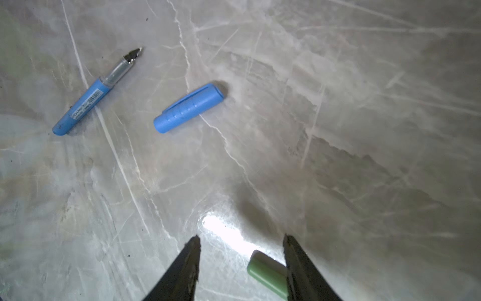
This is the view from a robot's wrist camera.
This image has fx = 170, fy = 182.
In a left-right mirrored copy of the photo, which side of the blue cap at [199, 100] is the blue pen at [104, 84] on, right or left?
right
If this shot were displayed unmirrored, unlike a selfie preview, is the blue cap at [199, 100] on the right or left of the blue pen at [104, 84]?
right
